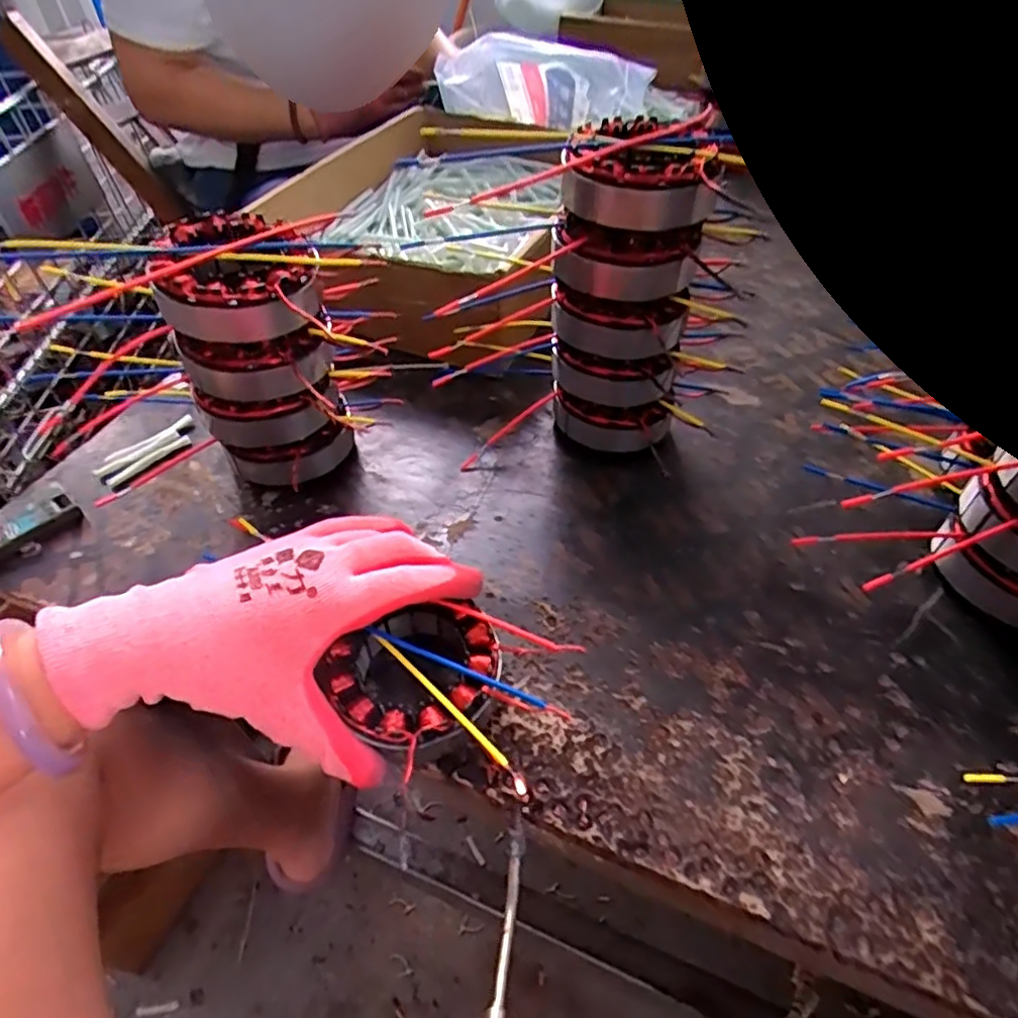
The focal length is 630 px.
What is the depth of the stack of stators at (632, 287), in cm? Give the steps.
Endpoints: (647, 118), (601, 454)
Real size ≈ 22.1 cm
Size in the image = √((647 − 601)² + (454 − 118)²) = 339 px
Depth = focal length × real size / size in the image = 630 × 22.1 / 339 = 41.1 cm
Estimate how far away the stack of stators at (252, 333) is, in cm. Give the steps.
Endpoints: (207, 215), (308, 483)
Real size ≈ 17.6 cm
Size in the image = √((308 − 207)² + (483 − 215)²) = 286 px
Depth = focal length × real size / size in the image = 630 × 17.6 / 286 = 38.8 cm
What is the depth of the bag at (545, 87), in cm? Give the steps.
Endpoints: (435, 69), (645, 98)
Real size ≈ 22.4 cm
Size in the image = √((645 − 435)² + (98 − 69)²) = 212 px
Depth = focal length × real size / size in the image = 630 × 22.4 / 212 = 66.6 cm
